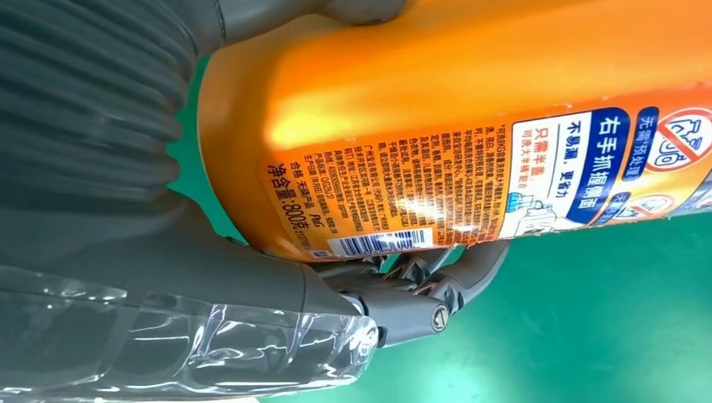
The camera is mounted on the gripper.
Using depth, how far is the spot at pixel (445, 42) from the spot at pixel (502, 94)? ~1.8 centimetres
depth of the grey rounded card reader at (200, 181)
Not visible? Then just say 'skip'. skip
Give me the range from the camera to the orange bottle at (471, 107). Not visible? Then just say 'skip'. ~8.5 centimetres
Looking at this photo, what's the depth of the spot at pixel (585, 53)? ~8.1 centimetres
